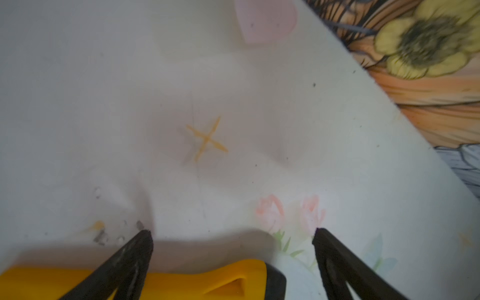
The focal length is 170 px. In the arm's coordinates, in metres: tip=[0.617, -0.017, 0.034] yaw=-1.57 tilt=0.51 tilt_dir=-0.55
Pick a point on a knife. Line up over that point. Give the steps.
Knife: pixel (208, 281)
Spot straight below the gripper: (226, 223)
Gap right in the image ≈ -0.015 m
Gap up in the image ≈ -0.022 m
Image right, in the arm's axes = (cos(yaw), sin(yaw)) = (cos(-1.57), sin(-1.57)) = (0.001, -1.000)
Image up, in the arm's axes = (-sin(yaw), cos(yaw)) = (1.000, 0.001)
Move = gap right × image right + gap up × image up = -0.015 × (0.001, -1.000) + (-0.022) × (1.000, 0.001) = (-0.022, 0.015) m
Goal = tip + move = (0.617, -0.017) + (-0.022, 0.015) = (0.595, -0.002) m
Distance to move = √((-0.022)² + 0.015²) = 0.027 m
Lined up before moving (within 0.02 m)? 0.027 ≥ 0.02, so no
